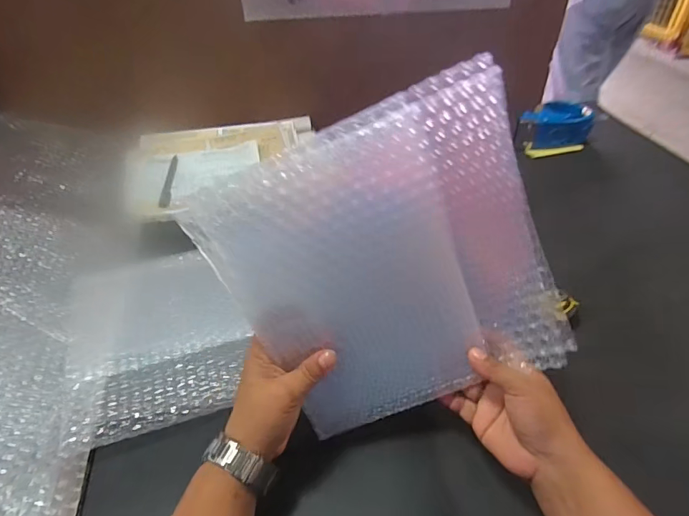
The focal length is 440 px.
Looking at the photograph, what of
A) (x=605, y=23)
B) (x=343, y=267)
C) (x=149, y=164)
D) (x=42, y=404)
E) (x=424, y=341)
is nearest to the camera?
(x=343, y=267)

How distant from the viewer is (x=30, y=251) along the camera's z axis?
1.915 feet

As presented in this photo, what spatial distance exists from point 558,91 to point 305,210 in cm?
150.8

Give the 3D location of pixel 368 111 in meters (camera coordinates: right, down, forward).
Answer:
(0.017, -0.103, 0.307)

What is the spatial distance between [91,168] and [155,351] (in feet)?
1.398

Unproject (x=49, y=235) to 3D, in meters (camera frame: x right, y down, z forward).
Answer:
(-0.409, -0.031, 0.614)

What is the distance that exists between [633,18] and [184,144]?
4.648 feet

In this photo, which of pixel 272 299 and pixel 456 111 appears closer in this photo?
pixel 456 111

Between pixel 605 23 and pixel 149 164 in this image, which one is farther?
pixel 605 23

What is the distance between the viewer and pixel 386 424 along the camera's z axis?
1.424ft

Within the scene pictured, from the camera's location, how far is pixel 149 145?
82.1 centimetres

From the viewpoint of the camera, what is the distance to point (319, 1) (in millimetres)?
759

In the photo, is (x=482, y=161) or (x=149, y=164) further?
(x=149, y=164)

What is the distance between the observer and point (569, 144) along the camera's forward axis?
0.850m

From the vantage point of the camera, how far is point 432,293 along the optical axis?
0.361m

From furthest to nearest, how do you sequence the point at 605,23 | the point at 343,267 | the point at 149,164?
the point at 605,23, the point at 149,164, the point at 343,267

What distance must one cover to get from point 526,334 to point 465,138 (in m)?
0.180

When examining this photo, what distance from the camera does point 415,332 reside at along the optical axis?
1.229 ft

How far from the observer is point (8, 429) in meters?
0.409

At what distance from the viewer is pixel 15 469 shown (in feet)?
1.263

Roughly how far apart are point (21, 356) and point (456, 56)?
2.853 ft

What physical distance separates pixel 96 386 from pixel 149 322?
8.8 centimetres

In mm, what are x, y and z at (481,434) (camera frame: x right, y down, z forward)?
(120, 155, 383)
